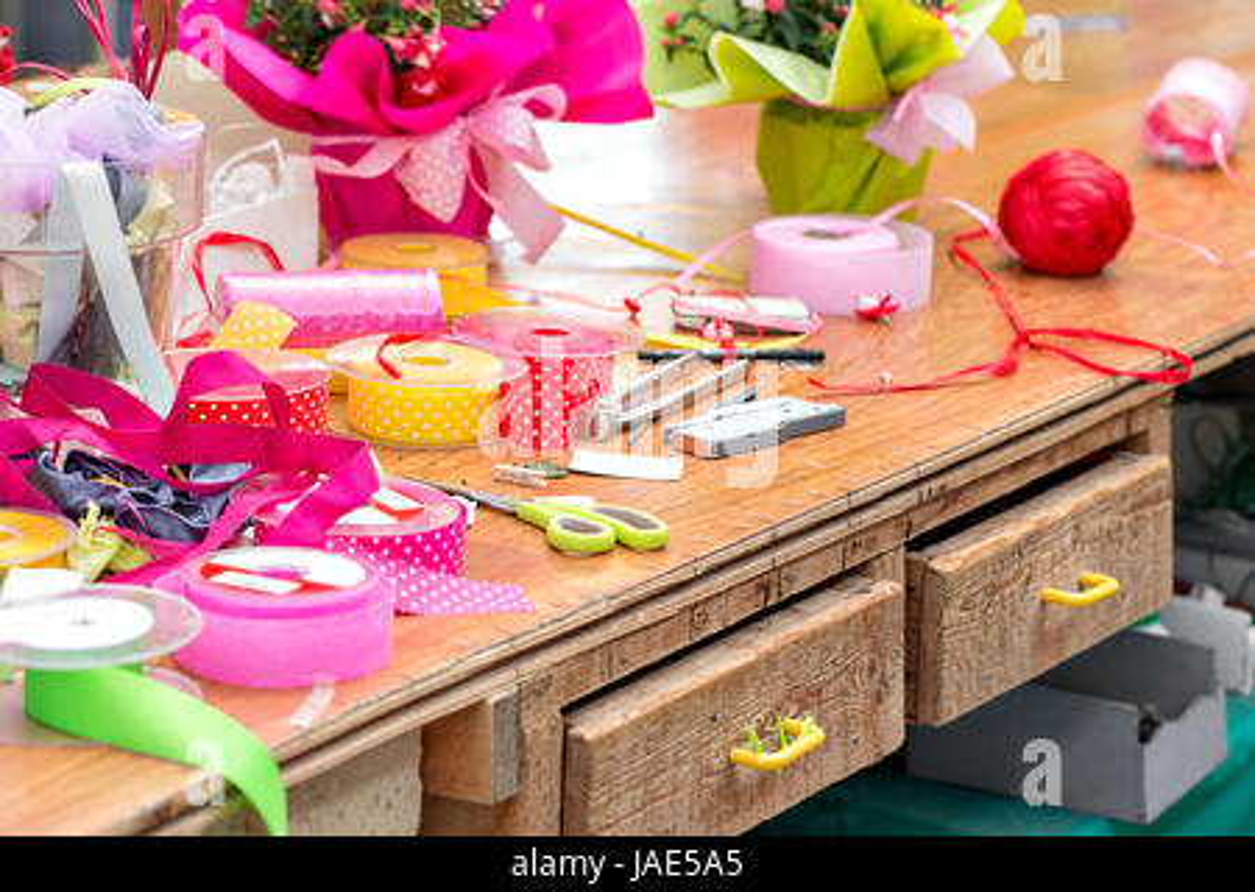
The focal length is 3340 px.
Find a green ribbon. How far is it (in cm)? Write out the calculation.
Location: (157, 728)
Opposite edges: (26, 670), (283, 784)
Size in the image = sqrt((283 - 26)^2 + (784 - 670)^2) = 281 px
Physical size ≈ 16.1 cm
Distance from the camera = focal length * physical size / size in the image = 3340 * 16.1 / 281 = 191.4 cm
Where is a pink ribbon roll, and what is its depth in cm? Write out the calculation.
Location: (414, 550)
Opposite edges: (274, 508), (534, 609)
Size in the image = sqrt((534 - 274)^2 + (609 - 508)^2) = 279 px
Physical size ≈ 17.9 cm
Distance from the camera = focal length * physical size / size in the image = 3340 * 17.9 / 279 = 214.3 cm
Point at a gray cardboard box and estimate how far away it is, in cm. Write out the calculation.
Location: (1091, 731)
Opposite edges: (907, 767), (1225, 709)
Size in the image = sqrt((1225 - 907)^2 + (767 - 709)^2) = 323 px
Physical size ≈ 29.2 cm
Distance from the camera = focal length * physical size / size in the image = 3340 * 29.2 / 323 = 301.9 cm
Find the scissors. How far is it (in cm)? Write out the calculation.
Location: (575, 522)
Opposite edges: (411, 478), (667, 539)
Size in the image = sqrt((667 - 411)^2 + (539 - 478)^2) = 263 px
Physical size ≈ 17.7 cm
Distance from the camera = focal length * physical size / size in the image = 3340 * 17.7 / 263 = 224.8 cm
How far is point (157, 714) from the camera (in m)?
1.91
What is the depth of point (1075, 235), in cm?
294.2
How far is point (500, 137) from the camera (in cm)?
275.1
